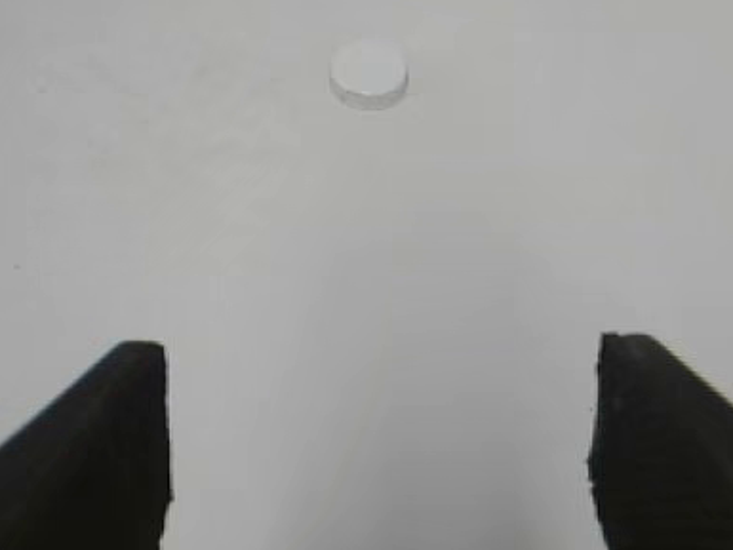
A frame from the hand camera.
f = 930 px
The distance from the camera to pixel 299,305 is 40.6 centimetres.
